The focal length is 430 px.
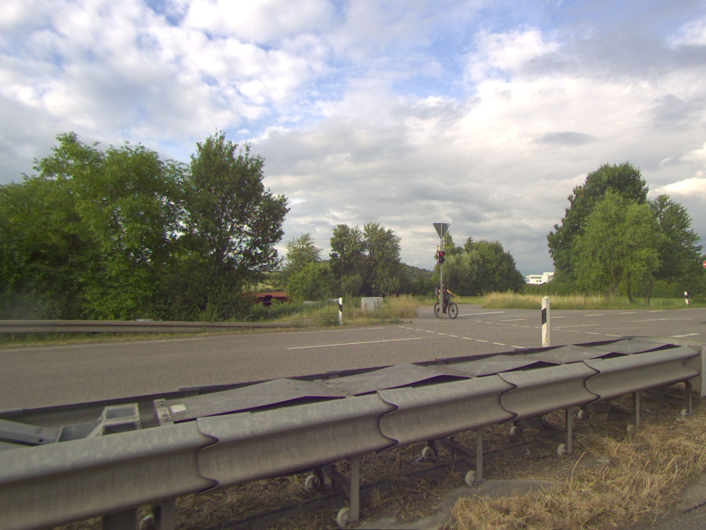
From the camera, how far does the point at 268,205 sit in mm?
16890

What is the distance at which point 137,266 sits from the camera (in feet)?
54.7

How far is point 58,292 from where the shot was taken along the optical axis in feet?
49.5

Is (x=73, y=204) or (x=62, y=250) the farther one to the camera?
(x=62, y=250)

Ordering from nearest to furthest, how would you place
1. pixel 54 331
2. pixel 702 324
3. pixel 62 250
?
pixel 54 331 < pixel 702 324 < pixel 62 250

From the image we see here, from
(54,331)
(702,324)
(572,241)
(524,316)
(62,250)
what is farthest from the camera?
(572,241)

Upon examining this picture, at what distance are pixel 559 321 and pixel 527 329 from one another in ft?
11.2

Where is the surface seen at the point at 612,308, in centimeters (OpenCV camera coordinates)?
(1408, 227, 2296)

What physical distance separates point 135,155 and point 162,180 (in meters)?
1.08

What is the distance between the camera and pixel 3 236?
14428 millimetres

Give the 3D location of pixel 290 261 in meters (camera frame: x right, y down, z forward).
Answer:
(-10.44, -0.57, 72.99)

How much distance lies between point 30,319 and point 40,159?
653 centimetres

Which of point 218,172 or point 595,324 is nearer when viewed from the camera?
point 595,324

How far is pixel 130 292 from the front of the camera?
51.2 ft

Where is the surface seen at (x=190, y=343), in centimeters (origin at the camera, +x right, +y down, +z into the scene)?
(-402, 187, 1095)

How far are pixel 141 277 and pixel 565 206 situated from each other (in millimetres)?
37344

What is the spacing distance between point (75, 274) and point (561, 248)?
36.8m

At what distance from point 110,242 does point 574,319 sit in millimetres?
17103

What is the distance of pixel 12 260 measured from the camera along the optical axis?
1478cm

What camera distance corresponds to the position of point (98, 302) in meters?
15.3

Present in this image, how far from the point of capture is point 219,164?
16.3 metres

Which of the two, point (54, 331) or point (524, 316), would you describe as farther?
point (524, 316)

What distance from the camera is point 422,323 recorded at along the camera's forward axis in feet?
50.3
